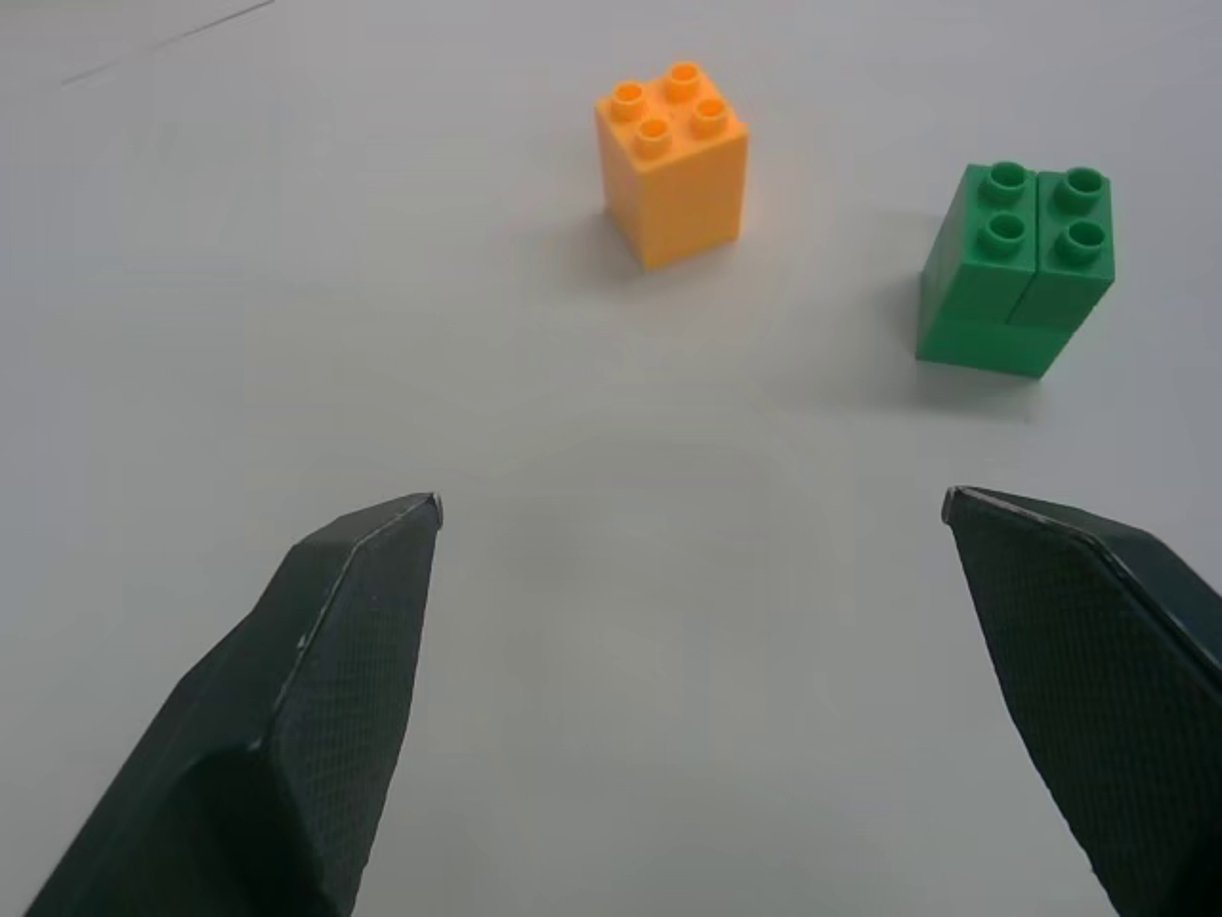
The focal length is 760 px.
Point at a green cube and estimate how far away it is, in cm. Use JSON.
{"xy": [1016, 268], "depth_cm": 15.5}
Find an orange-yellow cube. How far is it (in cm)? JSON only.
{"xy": [671, 163], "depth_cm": 17.8}
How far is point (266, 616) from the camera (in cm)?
6.5
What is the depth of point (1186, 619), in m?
0.063
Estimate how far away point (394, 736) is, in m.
0.081
